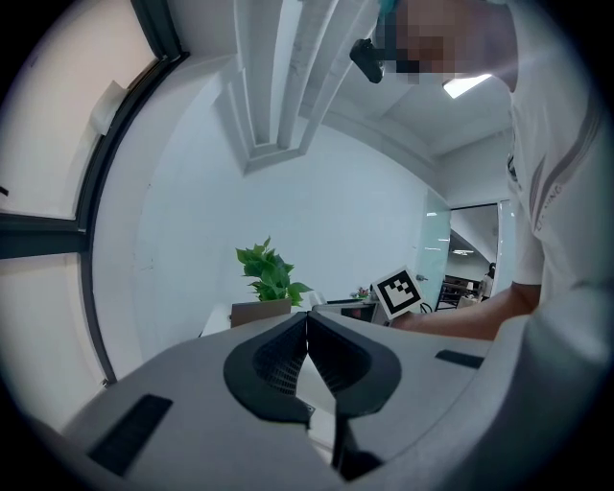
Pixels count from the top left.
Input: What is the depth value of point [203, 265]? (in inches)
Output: 33.3
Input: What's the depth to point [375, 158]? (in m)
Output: 1.618
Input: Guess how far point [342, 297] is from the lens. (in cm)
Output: 149.4
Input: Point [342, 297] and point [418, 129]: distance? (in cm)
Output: 309.0
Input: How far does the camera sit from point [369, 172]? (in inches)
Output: 62.5
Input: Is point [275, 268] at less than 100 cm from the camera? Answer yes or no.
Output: Yes
